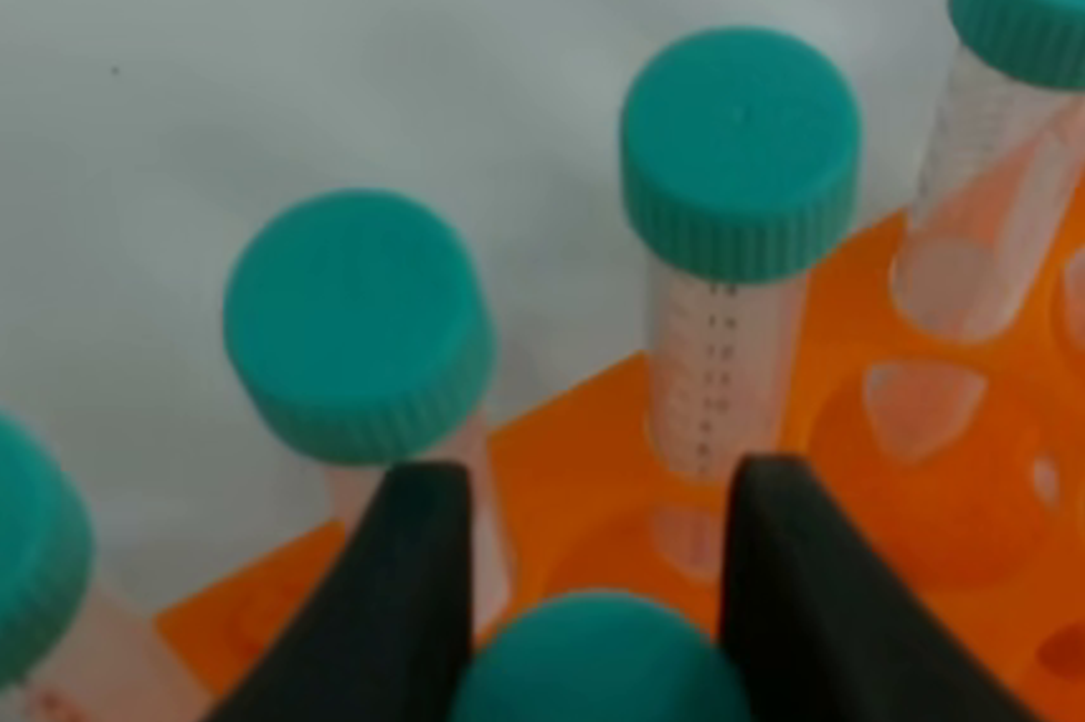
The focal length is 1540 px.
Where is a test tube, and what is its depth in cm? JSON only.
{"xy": [594, 700], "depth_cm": 10.3}
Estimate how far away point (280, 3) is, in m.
0.321
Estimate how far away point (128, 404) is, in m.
0.267
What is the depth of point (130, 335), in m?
0.275
